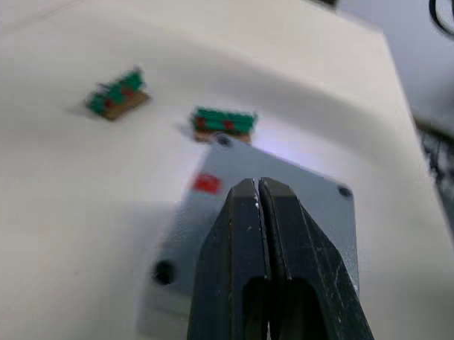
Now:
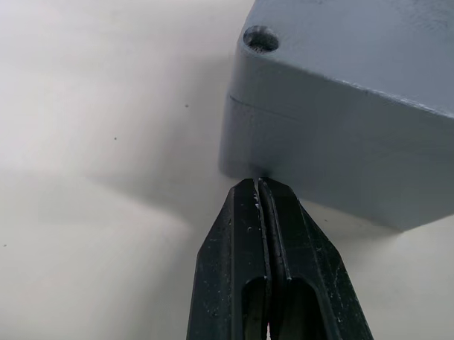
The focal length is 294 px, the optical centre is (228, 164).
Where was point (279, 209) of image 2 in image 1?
on the gripper
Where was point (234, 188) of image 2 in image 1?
on the gripper
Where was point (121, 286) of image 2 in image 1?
out of view
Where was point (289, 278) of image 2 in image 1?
on the gripper
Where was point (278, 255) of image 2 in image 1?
on the gripper
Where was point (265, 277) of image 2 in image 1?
on the gripper
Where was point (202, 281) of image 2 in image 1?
on the gripper
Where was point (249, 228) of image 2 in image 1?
on the gripper
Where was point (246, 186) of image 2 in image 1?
on the gripper
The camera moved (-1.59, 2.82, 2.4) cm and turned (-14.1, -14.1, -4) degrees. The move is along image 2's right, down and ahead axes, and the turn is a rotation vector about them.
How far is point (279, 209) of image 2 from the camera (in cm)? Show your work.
Match in image 1: it moves with the camera, so can't triangulate
Depth by eye ~ 7.0 cm
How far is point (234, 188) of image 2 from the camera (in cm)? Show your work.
Match in image 1: it moves with the camera, so can't triangulate
Depth by eye ~ 7.7 cm
